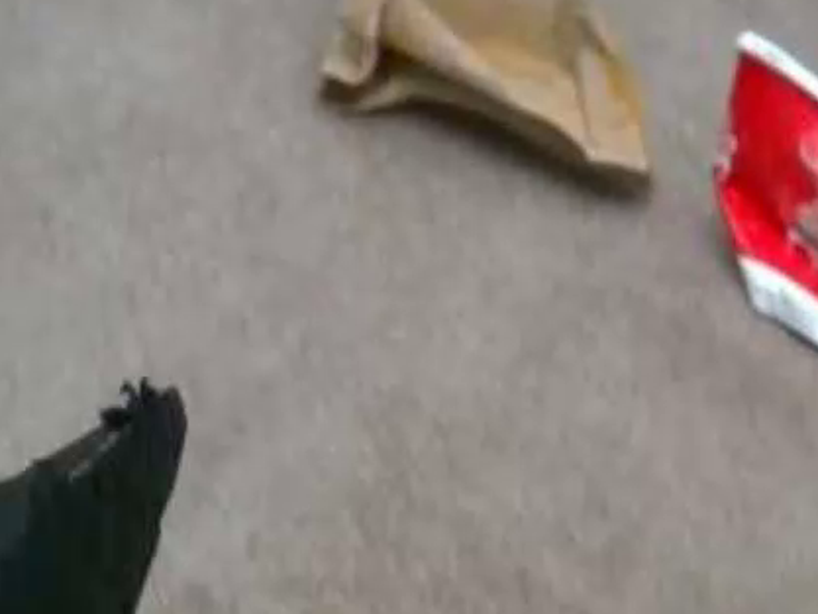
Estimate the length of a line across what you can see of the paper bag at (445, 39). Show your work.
Real size ≈ 16.4 cm
Endpoints: (340, 10), (638, 94)
Size in the image = sqrt((638 - 340)^2 + (94 - 10)^2) = 310 px
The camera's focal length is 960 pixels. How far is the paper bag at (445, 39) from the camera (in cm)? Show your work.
Distance from the camera = focal length * real size / size in the image = 960 * 16.4 / 310 = 50.8 cm
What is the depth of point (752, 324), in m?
0.484
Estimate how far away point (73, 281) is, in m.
0.390
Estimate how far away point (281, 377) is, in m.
0.382
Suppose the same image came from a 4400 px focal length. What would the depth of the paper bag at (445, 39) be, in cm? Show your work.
Distance from the camera = focal length * real size / size in the image = 4400 * 16.4 / 310 = 232.8 cm
